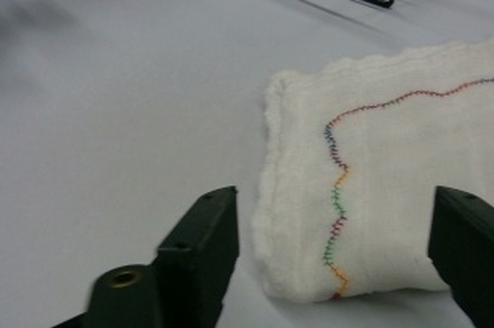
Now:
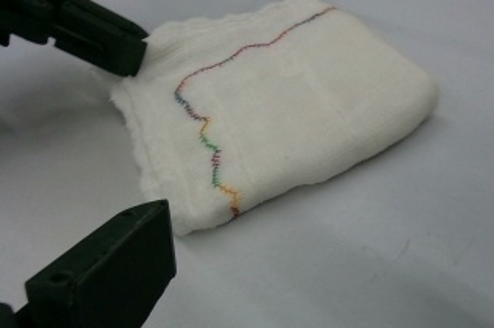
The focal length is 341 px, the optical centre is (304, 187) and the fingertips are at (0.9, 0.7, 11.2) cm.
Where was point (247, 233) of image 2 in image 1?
[338, 318]
